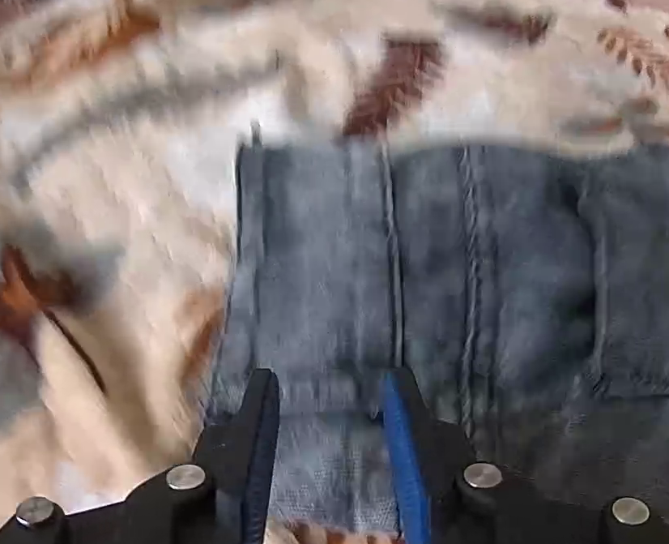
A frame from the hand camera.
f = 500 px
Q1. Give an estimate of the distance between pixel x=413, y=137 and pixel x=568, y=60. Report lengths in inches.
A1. approximately 8.9 inches

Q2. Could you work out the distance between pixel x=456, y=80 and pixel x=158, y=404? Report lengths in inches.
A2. approximately 12.3 inches

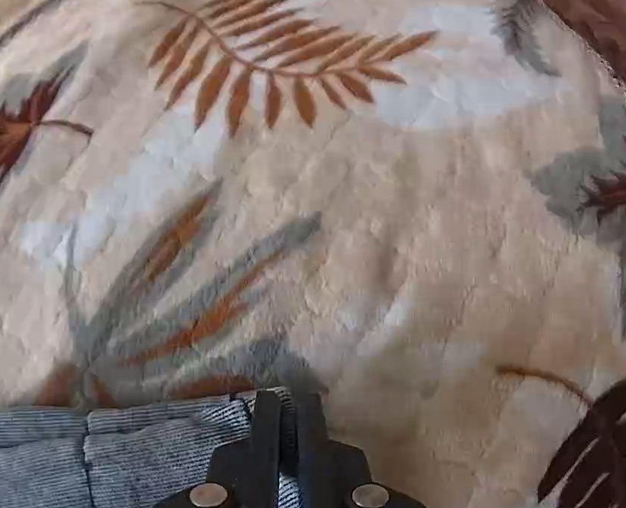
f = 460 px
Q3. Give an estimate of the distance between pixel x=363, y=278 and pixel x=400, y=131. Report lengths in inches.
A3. approximately 3.1 inches

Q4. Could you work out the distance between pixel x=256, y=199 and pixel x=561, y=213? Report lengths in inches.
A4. approximately 5.2 inches

